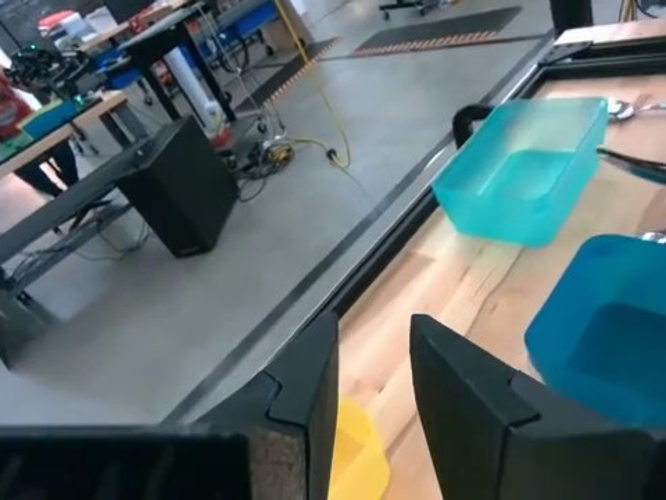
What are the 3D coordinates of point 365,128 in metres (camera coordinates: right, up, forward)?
(0.207, 0.770, 2.860)

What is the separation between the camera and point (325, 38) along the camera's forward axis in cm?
490.7

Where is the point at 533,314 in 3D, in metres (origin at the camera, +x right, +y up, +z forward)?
(0.177, -0.057, 0.394)

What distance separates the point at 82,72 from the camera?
111.13 inches

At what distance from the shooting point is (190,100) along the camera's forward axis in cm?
345.8

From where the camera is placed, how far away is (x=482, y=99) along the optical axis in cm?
254.4

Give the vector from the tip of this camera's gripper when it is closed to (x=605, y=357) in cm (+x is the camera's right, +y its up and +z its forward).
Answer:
(19.7, -6.2, 22.9)

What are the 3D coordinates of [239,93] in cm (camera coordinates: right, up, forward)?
(-80.3, 133.8, 386.2)

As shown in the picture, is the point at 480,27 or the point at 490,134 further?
the point at 480,27

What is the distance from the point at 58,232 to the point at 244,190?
4.378 feet

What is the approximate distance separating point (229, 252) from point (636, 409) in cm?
227.6

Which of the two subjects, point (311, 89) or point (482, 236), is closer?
point (482, 236)

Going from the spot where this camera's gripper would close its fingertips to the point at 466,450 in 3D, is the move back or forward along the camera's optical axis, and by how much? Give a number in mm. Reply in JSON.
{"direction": "back", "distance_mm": 37}

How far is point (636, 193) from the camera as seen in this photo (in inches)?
17.67

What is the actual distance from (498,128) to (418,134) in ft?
6.747

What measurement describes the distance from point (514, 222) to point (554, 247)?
46 mm

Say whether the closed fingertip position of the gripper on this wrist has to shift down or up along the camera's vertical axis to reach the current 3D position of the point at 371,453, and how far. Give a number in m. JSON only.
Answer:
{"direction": "down", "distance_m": 0.121}

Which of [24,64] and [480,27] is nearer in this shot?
[24,64]

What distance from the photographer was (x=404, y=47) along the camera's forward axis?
3691mm

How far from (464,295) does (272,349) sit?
54.67 inches

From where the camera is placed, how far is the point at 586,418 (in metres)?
0.060

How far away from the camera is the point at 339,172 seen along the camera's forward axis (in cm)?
257.3

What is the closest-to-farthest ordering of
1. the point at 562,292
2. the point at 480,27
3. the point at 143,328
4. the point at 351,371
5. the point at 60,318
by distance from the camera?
the point at 562,292, the point at 351,371, the point at 143,328, the point at 60,318, the point at 480,27

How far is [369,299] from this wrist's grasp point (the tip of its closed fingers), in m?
0.383

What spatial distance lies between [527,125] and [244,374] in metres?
1.418

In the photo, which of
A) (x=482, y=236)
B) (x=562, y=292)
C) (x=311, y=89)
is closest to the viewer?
(x=562, y=292)

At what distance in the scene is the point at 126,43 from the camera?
2900mm
